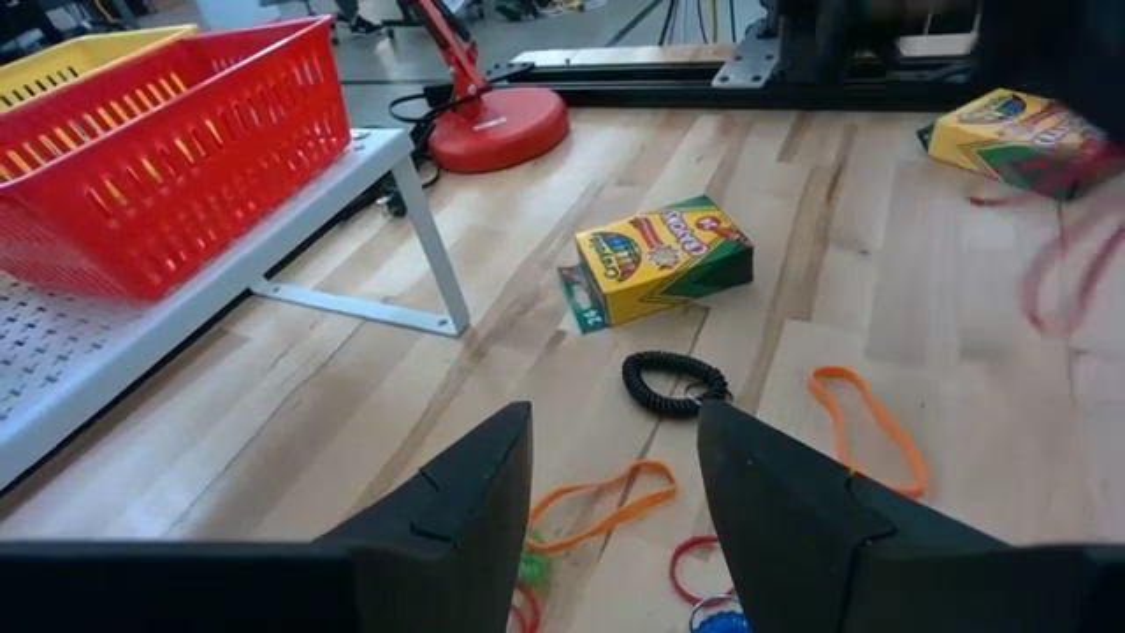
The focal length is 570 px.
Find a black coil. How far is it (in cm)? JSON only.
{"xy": [645, 361], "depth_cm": 32.1}
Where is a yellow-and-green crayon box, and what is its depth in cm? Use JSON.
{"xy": [665, 255], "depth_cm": 35.4}
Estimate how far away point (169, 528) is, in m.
0.304
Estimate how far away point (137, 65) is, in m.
0.279
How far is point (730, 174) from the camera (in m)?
0.462
